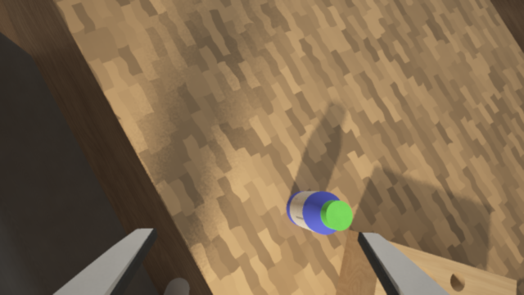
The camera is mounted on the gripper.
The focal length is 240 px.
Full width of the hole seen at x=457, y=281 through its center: 0.022 metres
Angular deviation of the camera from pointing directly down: 16°
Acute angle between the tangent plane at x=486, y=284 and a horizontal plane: 0°
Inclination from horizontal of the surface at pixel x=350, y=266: 90°
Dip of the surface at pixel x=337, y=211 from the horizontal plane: 0°
